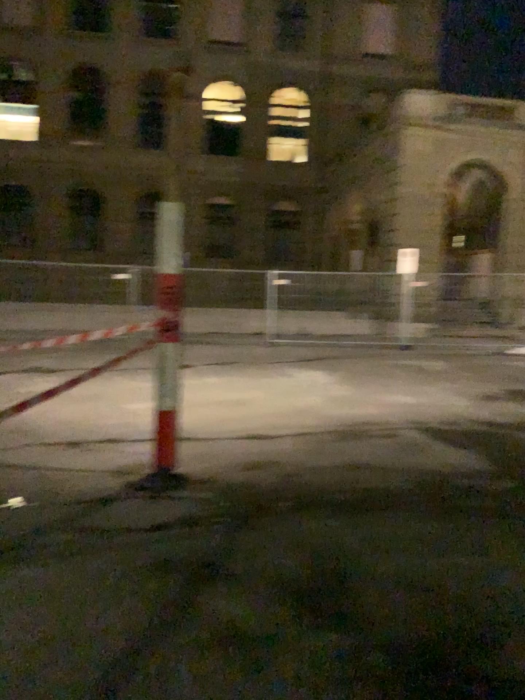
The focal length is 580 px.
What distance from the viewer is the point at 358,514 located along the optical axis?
3607 mm

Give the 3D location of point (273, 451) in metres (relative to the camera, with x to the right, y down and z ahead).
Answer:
(0.10, 0.93, 4.96)

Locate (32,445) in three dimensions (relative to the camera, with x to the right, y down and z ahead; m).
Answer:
(-1.89, 0.86, 4.83)

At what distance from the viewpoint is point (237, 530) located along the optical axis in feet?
10.9

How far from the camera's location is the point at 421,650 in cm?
224

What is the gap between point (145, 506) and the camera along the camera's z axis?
3.69 m

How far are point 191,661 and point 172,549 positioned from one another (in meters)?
0.94

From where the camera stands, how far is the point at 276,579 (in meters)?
2.77

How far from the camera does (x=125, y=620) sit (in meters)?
2.41

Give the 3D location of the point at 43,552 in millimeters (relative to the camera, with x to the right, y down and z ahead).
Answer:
(-1128, 1089, 3021)

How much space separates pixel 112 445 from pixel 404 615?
10.3 ft

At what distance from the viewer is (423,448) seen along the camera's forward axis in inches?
195

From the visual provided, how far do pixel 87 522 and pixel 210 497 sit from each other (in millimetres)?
829

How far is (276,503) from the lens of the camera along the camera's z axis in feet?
12.5

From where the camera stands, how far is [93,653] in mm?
2191

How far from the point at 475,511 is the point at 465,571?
2.93 feet

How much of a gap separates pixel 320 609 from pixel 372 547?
0.70 meters
